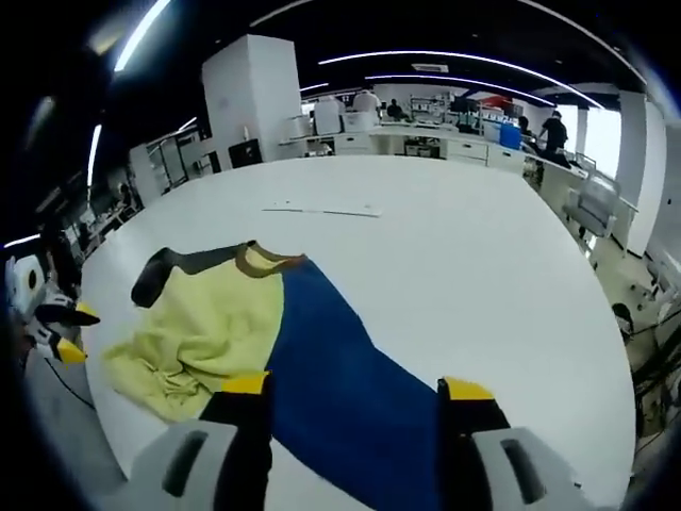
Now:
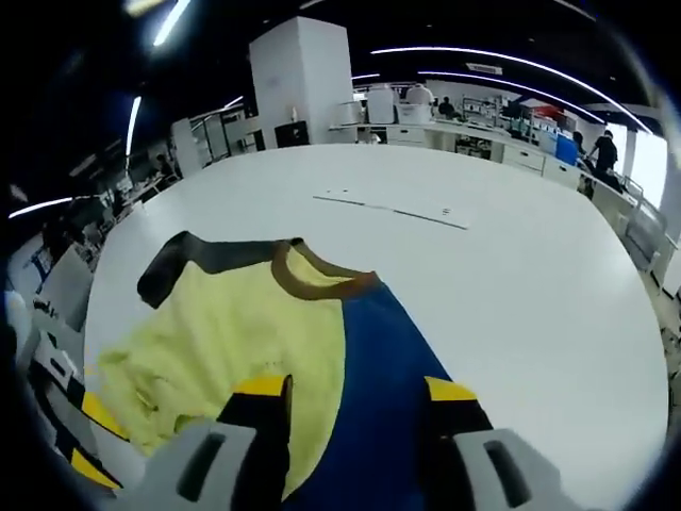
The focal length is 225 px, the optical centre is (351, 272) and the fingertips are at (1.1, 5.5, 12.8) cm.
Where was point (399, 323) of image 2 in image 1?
[322, 284]
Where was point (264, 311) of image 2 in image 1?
[233, 288]
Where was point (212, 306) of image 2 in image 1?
[196, 296]
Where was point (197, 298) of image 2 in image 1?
[185, 292]
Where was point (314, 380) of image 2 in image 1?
[269, 328]
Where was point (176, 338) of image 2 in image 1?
[173, 323]
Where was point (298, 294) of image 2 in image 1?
[255, 275]
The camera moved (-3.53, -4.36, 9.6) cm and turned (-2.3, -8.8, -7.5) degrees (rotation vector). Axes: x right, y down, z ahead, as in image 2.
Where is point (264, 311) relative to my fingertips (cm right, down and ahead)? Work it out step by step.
In image 1: (233, 288)
Lens distortion: small
Corrected for the turn = (233, 288) rotated by (2.3, 8.8, 7.5) degrees = (274, 266)
Parallax in y = 266 - 311 = -45 px
Pixels from centre = 266 - 272 = -6 px
Depth = (focal length * move down - pixels from centre * move ahead) / parallax = (225 * (-4.36) - (-6) * 9.6) / (-45) = (-981 - (-57.6)) / (-45) = -923.4 / (-45) = 20.5 cm
Right of the camera ≈ -8.4 cm
Down from the camera ≈ 3.7 cm
From the fingertips = (right, down, depth) - fingertips = (-8.4, 3.7, 20.5) - (1.1, 5.5, 12.8) = (-9.5, -1.8, 7.7) cm
Between the fingers? no
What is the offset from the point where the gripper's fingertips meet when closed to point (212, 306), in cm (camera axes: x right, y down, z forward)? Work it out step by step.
In image 1: (196, 296)
Lens distortion: too large to triangulate
Estimated depth ≈ 20.4 cm
Right of the camera ≈ -14.7 cm
Down from the camera ≈ 3.5 cm
From the fingertips = (right, down, depth) - fingertips = (-14.7, 3.5, 20.4) - (1.1, 5.5, 12.8) = (-15.8, -2.0, 7.6) cm
Between the fingers? no
